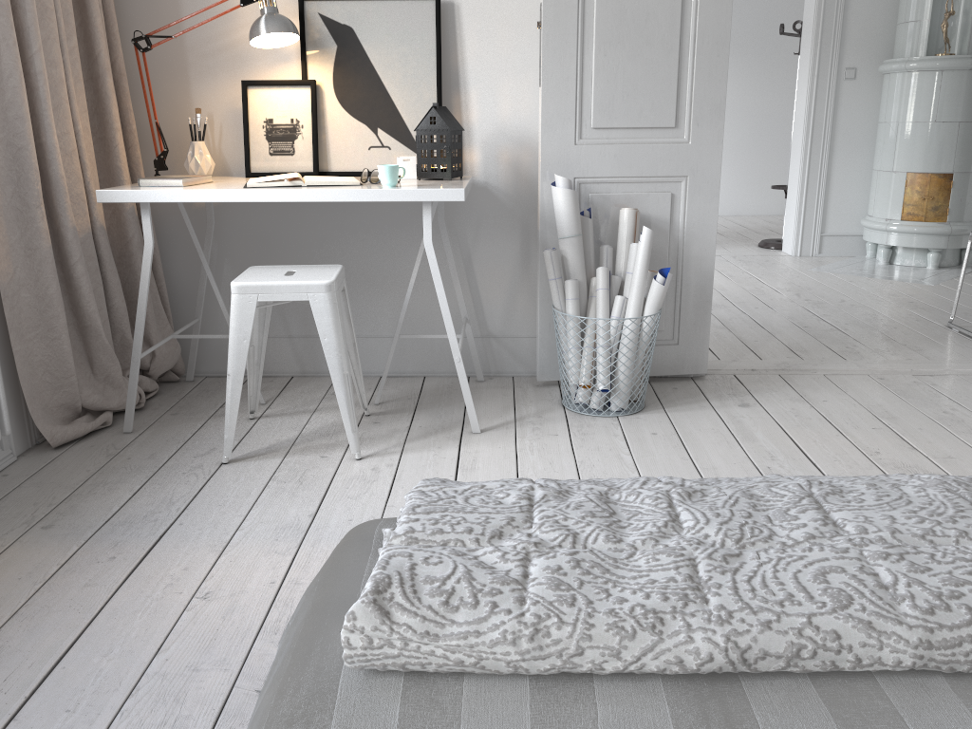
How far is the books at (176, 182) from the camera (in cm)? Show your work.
Opposite edges: (138, 181), (213, 180)
Real span ≈ 24.2 cm
Span in pixels = √((213 - 138)² + (181 - 180)²) = 75 px
Focal length ≈ 840 px
Depth = focal length × real span / span in pixels = 840 × 24.2 / 75 = 271.0 cm
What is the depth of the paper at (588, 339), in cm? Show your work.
Opposite edges: (595, 278), (583, 401)
Real span ≈ 43.0 cm
Span in pixels = √((595 - 583)² + (401 - 278)²) = 124 px
Depth = focal length × real span / span in pixels = 840 × 43.0 / 124 = 291.3 cm
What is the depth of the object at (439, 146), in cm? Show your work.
Opposite edges: (437, 103), (437, 179)
Real span ≈ 25.5 cm
Span in pixels = 179 - 103 = 76 px
Depth = focal length × real span / span in pixels = 840 × 25.5 / 76 = 281.8 cm
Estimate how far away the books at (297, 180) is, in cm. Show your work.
Opposite edges: (247, 181), (359, 178)
Real span ≈ 35.5 cm
Span in pixels = √((359 - 247)² + (181 - 178)²) = 112 px
Depth = focal length × real span / span in pixels = 840 × 35.5 / 112 = 266.2 cm
